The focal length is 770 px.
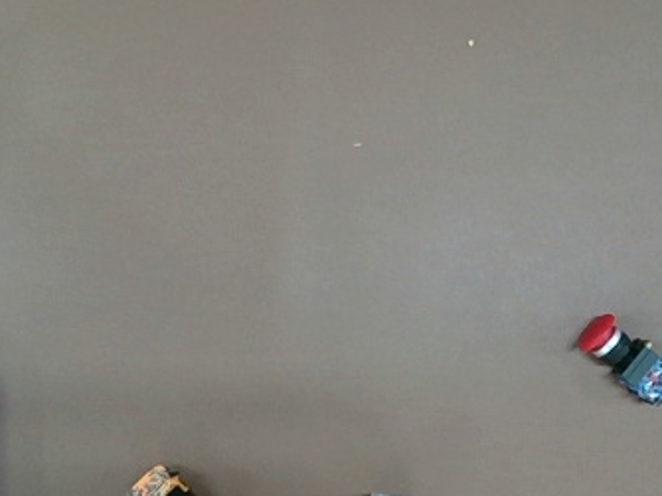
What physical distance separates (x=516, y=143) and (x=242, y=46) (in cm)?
24.2

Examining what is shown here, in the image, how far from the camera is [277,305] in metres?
0.637

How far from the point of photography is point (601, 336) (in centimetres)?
58.7

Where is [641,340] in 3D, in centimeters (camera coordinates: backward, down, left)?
(-59.5, 7.5, -25.0)

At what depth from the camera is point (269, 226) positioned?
64.3cm

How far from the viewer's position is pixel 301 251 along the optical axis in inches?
25.16

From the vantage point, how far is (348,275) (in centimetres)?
63.5

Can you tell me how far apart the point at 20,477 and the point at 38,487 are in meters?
0.017

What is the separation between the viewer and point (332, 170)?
0.643 m

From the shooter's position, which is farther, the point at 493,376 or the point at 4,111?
the point at 4,111

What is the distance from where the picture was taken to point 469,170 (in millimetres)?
634

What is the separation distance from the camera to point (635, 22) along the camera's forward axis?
24.98 inches

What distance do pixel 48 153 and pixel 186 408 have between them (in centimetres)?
24.1

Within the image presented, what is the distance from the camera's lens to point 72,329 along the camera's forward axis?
647 mm

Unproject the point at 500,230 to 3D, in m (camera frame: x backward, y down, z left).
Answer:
(-0.628, -0.014, -0.141)

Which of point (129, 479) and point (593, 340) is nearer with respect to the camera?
point (593, 340)

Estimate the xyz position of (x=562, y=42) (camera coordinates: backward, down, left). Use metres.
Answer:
(-0.638, -0.171, -0.193)

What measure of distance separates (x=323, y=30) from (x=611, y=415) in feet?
1.312

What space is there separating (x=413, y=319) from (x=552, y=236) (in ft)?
0.439

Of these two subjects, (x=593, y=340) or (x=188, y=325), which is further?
(x=188, y=325)

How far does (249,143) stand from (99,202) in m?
0.134
